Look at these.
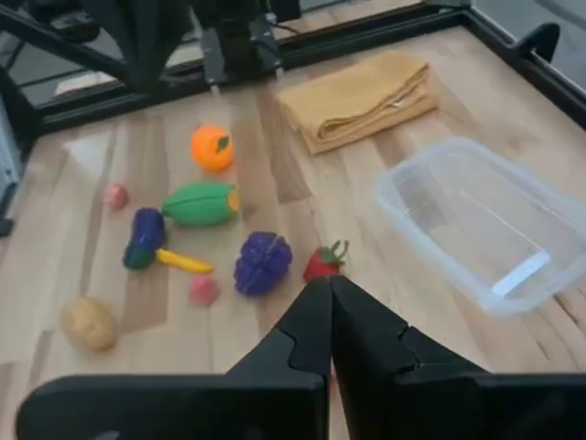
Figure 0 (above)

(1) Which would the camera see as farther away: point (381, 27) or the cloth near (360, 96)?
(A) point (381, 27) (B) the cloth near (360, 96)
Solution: (A)
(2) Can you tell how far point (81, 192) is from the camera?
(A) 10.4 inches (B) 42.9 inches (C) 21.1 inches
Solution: (C)
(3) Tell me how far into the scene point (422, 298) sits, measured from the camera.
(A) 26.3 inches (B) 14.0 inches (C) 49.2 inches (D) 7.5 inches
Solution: (B)
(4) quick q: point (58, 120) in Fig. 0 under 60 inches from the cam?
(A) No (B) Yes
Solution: (B)
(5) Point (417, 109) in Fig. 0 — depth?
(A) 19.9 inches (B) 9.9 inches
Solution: (A)
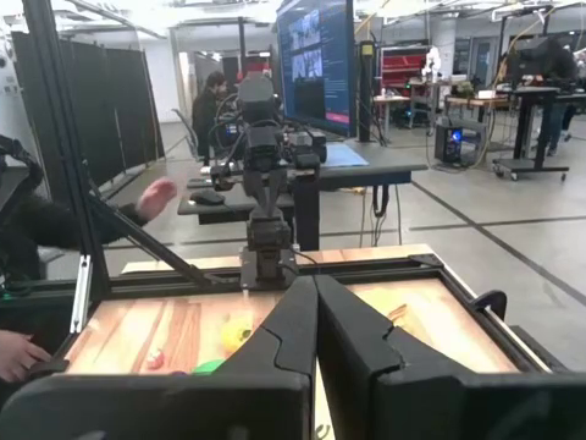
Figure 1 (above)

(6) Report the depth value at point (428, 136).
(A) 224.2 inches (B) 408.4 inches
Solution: (A)
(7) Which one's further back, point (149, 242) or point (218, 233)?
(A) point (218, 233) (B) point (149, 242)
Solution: (A)
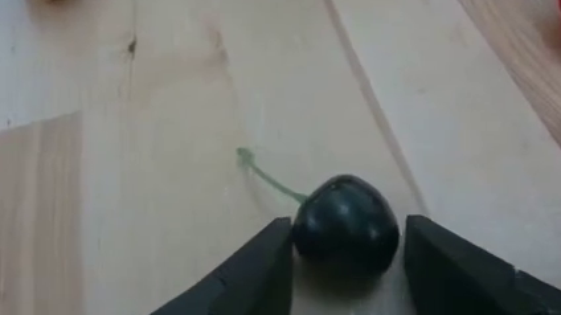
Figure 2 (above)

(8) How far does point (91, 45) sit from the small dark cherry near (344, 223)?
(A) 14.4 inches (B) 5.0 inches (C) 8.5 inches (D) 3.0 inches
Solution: (B)
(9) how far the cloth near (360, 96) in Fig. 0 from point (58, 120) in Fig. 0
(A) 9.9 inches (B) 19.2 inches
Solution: (B)
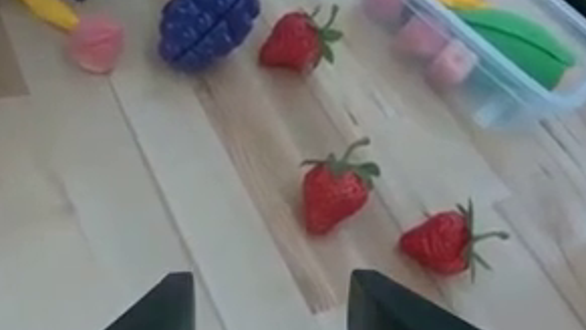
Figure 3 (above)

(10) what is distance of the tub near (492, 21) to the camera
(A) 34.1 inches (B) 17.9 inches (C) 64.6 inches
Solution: (B)
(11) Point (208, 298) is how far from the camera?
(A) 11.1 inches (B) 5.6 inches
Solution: (A)
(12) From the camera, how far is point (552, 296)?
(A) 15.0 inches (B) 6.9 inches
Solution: (A)
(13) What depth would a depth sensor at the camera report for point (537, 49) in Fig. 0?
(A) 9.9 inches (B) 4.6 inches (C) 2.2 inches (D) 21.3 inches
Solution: (D)
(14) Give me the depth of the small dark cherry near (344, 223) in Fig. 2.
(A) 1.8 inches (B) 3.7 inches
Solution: (B)
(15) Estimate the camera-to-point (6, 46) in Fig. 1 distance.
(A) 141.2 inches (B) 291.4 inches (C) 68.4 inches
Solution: (A)
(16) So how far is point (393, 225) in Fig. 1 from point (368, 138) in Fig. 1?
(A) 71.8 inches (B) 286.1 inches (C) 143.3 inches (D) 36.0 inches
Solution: (A)
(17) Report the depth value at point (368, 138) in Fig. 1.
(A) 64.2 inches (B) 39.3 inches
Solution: (A)
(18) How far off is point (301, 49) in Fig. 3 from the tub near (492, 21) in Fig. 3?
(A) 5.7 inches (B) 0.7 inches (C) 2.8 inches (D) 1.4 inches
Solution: (A)
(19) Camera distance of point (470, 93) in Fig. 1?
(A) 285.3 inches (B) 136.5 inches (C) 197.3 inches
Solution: (C)
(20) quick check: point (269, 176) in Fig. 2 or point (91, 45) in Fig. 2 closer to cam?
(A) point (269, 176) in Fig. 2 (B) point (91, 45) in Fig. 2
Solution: (A)
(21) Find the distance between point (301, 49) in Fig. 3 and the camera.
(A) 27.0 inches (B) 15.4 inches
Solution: (B)
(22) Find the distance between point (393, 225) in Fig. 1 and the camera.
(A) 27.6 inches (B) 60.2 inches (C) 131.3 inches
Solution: (C)
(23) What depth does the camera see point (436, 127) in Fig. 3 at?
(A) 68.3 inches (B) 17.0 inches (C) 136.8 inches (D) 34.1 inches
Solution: (B)
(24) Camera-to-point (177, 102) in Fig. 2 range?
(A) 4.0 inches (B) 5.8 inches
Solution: (B)
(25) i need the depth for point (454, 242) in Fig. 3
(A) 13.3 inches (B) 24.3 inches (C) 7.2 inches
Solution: (A)
